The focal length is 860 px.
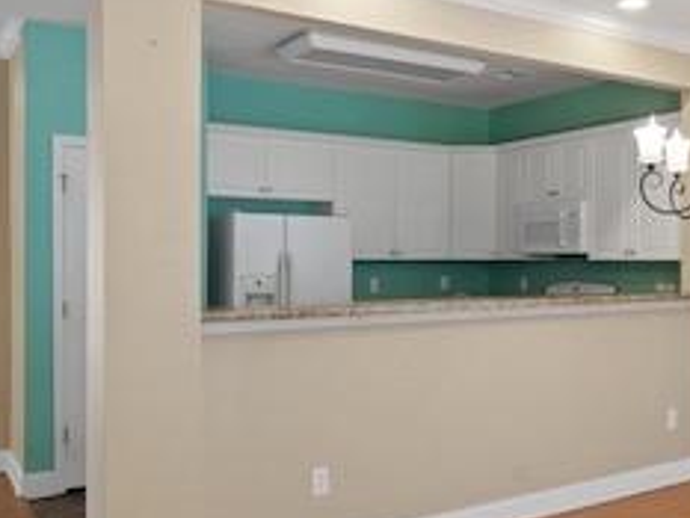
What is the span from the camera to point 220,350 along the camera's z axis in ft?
12.3

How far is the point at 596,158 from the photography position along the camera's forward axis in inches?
241

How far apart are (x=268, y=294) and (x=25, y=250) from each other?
1.39 meters

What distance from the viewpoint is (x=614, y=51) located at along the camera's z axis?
476 centimetres

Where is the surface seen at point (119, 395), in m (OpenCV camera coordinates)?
(-0.78, 0.50, 3.40)

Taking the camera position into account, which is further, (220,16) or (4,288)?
(4,288)

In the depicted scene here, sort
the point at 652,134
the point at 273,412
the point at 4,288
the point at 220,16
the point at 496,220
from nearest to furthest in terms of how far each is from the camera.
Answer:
the point at 652,134 → the point at 273,412 → the point at 220,16 → the point at 4,288 → the point at 496,220

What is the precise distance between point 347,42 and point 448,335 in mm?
1791

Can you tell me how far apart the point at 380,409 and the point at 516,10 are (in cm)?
215

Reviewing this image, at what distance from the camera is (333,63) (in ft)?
18.8

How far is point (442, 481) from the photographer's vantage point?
4250 millimetres

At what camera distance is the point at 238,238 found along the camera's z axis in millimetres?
5809

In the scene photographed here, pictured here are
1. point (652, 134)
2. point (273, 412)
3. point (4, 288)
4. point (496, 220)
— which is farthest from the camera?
point (496, 220)

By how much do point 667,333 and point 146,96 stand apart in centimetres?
322

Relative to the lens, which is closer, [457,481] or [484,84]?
[457,481]

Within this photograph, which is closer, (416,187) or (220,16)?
(220,16)

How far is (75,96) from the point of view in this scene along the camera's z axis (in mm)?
5547

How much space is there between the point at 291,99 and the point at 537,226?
211cm

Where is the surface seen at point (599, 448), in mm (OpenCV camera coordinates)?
(1451, 1079, 4714)

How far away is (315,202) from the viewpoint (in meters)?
6.82

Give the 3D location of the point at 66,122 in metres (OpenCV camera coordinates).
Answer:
(-1.55, -0.79, 5.54)

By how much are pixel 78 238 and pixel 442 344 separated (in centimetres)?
244

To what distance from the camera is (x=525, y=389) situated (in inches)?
177
